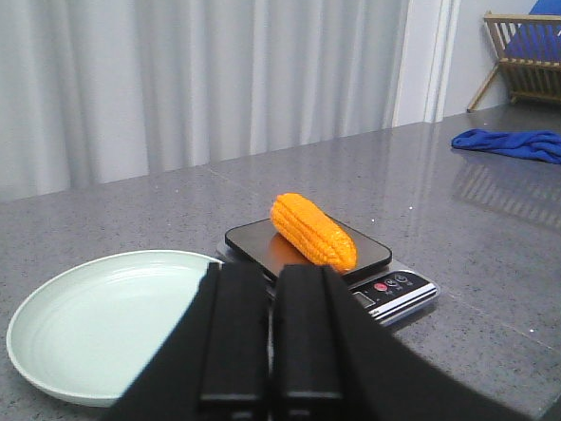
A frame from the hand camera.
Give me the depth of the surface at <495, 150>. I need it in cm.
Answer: About 99 cm from the camera.
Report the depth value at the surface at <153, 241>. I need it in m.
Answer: The surface at <153, 241> sits about 0.57 m away.
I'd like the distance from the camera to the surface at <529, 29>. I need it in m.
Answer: Maybe 1.28 m.
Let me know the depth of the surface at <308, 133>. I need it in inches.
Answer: I'd say 39 in.
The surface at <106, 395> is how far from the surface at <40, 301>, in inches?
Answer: The distance is about 6 in.
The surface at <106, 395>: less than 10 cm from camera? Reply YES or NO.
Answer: NO
